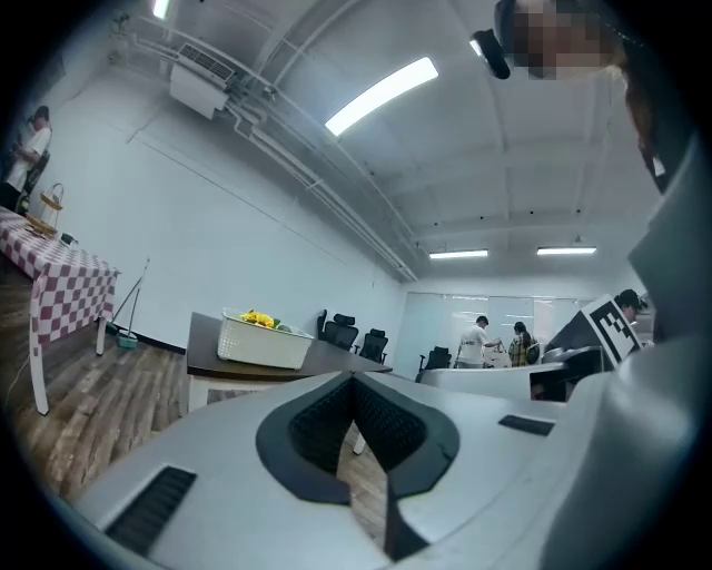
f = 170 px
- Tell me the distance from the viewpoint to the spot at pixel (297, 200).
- About 244.4 cm.
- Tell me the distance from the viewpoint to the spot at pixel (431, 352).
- About 350.6 cm.
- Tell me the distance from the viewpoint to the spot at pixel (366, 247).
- About 373.7 cm.
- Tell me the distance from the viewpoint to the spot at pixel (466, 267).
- About 386.7 cm.
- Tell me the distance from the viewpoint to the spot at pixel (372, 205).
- About 347.5 cm.
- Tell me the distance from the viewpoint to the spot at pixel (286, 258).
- About 237.4 cm.
